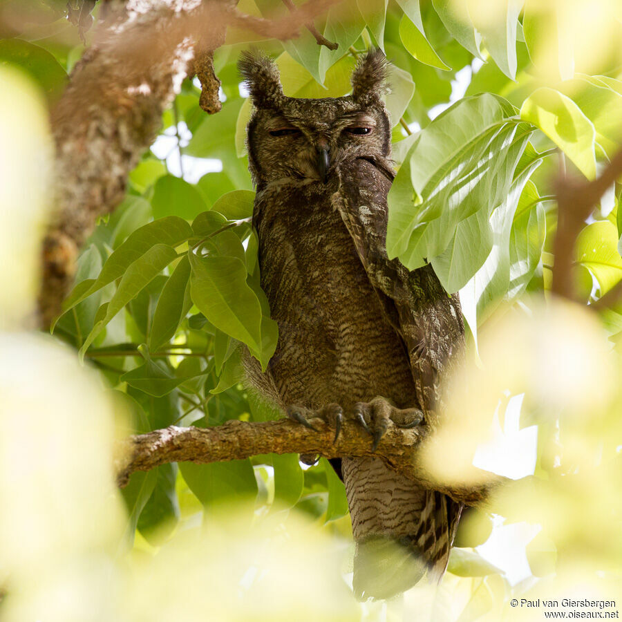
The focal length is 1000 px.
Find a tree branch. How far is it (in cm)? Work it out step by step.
Pixel: (286, 444)
Edge pixels: (123, 441), (504, 479)
Apparent span = √((504 - 123)² + (479 - 441)²) = 383 px
Actual span ≈ 32.0 cm
Distance = focal length · actual span / apparent span = 1000 · 32.0 / 383 = 83.6 cm
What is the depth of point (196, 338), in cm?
114.4
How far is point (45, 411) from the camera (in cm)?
72.5
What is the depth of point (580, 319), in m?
0.876
